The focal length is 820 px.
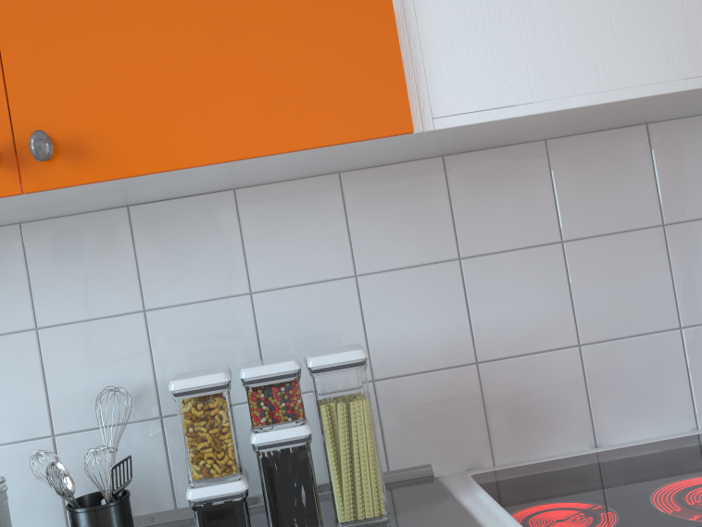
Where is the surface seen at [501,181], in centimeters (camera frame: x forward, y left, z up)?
(148, -27, 15)

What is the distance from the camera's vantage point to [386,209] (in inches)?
57.2

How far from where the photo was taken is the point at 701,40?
116 cm

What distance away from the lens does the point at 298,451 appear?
1.22 metres

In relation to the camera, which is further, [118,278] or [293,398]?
[118,278]

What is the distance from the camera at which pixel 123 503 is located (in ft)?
3.97

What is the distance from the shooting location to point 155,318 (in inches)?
55.2

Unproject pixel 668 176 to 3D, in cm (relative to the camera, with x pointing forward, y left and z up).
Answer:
(152, -57, 16)

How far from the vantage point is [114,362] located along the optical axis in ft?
4.57

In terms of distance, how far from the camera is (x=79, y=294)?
139 cm

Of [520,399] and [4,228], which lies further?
[520,399]

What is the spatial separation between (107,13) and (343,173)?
0.53 meters

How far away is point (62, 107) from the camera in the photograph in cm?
104

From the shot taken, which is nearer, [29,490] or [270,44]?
[270,44]

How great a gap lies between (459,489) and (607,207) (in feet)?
1.85

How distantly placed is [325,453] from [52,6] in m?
0.74

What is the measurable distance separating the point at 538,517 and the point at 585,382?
0.39 meters

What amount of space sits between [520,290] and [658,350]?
27 cm

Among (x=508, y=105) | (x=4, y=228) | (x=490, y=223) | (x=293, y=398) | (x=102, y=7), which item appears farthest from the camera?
(x=490, y=223)

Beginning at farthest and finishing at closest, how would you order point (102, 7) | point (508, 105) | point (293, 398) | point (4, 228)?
point (4, 228)
point (293, 398)
point (508, 105)
point (102, 7)

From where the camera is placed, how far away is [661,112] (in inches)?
54.3

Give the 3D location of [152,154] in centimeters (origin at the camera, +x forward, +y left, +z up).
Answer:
(105, 26, 14)

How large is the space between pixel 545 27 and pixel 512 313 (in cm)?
54
